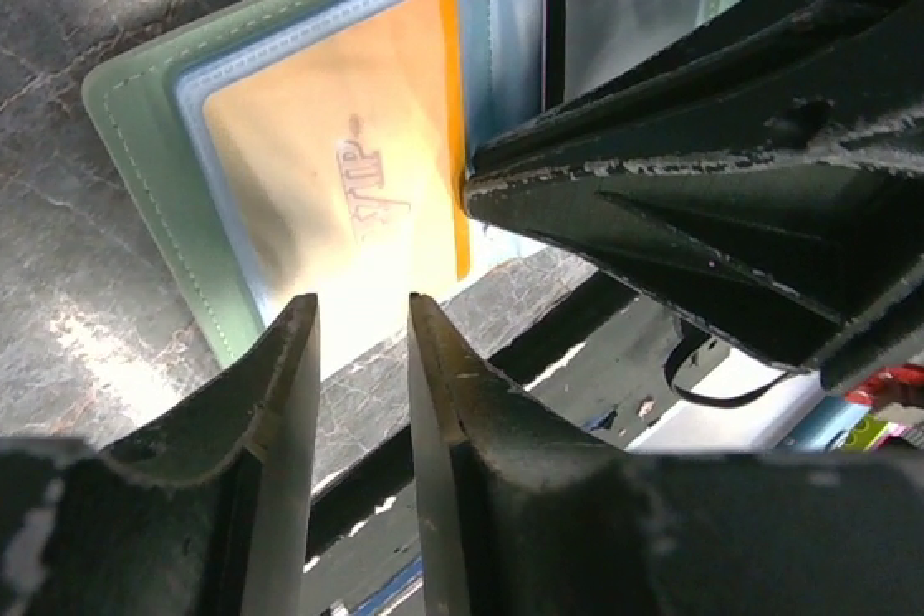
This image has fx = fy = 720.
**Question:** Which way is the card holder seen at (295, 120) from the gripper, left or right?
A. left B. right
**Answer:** A. left

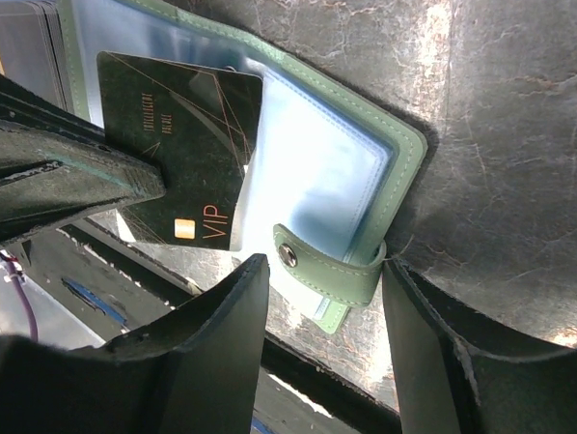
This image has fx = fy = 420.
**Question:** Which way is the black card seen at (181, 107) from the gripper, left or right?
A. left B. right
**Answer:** A. left

